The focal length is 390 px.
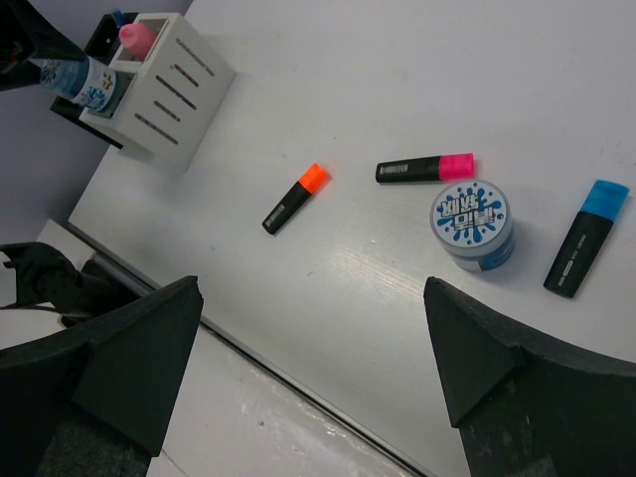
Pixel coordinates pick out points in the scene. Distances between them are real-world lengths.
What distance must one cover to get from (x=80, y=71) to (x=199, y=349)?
14.99 inches

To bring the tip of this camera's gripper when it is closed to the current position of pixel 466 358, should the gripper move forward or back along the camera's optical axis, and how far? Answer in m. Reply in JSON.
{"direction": "back", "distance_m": 0.045}

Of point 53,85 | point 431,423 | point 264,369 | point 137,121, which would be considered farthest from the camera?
point 137,121

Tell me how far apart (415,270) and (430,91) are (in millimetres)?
217

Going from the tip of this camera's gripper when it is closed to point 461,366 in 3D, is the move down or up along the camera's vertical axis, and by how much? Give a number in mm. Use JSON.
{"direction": "down", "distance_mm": 17}

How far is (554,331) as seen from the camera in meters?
0.324

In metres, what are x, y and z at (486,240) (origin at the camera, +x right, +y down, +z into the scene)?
(0.126, 0.004, 0.306)

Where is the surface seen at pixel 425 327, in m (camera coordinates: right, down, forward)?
(0.095, 0.088, 0.373)

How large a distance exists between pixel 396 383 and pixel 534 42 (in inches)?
15.24

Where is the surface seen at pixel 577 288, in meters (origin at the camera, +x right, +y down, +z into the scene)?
(0.212, 0.045, 0.325)

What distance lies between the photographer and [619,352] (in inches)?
11.77

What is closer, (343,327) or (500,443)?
(500,443)

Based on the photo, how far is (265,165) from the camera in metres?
0.543

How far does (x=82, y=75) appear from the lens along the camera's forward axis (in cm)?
48.9

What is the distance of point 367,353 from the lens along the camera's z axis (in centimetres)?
39.1

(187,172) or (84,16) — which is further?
(84,16)

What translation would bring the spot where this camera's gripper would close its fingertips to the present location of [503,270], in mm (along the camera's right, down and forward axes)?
(168, 13, 208)

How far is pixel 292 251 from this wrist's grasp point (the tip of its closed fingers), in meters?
0.327

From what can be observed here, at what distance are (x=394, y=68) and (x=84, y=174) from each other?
65.1cm

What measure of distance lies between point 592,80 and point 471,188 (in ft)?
0.605

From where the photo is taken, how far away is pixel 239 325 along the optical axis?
47.5 centimetres

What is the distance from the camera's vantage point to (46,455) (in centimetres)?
7.1

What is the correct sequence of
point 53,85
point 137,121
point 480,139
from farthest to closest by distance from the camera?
point 137,121 > point 53,85 > point 480,139

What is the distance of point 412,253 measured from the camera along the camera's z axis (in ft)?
1.323

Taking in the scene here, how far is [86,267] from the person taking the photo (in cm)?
64.1

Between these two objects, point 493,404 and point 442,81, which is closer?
point 493,404

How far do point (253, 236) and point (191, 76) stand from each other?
0.273 metres
